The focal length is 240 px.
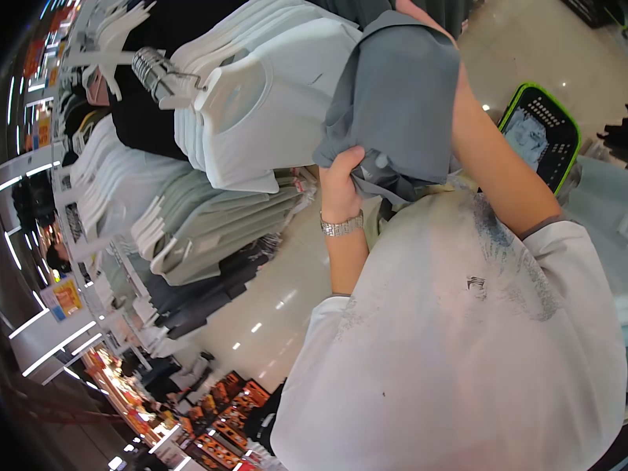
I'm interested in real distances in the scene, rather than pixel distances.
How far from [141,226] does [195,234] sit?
0.180m

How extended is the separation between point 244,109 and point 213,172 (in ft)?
0.500

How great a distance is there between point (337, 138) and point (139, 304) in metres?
1.157

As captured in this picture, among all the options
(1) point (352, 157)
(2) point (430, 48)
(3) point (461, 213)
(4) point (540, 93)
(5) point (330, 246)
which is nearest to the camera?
(2) point (430, 48)

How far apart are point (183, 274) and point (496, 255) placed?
2.969 feet

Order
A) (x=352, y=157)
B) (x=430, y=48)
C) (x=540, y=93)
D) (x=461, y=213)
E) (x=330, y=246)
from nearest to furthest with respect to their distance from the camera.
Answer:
(x=430, y=48)
(x=352, y=157)
(x=461, y=213)
(x=330, y=246)
(x=540, y=93)

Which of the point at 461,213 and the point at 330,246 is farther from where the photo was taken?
the point at 330,246

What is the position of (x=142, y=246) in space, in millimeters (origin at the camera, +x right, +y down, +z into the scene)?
(-511, 32, 583)

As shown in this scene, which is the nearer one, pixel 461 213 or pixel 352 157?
pixel 352 157

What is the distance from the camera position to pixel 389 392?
0.165 meters

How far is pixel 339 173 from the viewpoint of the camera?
0.258 metres

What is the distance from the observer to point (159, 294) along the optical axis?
33.69 inches

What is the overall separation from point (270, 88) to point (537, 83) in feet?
3.377

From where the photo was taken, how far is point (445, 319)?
0.180 meters

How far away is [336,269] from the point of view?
384 millimetres

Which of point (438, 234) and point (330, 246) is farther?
point (330, 246)

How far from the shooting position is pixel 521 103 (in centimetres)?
69.8

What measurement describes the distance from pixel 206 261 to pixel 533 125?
1.589 meters

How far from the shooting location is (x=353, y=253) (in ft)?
1.183

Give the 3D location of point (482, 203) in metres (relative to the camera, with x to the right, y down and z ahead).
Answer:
(0.237, -0.046, 0.278)

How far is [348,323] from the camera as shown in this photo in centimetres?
27.3

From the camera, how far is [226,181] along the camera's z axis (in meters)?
0.512

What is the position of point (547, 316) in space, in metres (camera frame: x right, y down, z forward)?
(0.210, 0.075, 0.131)
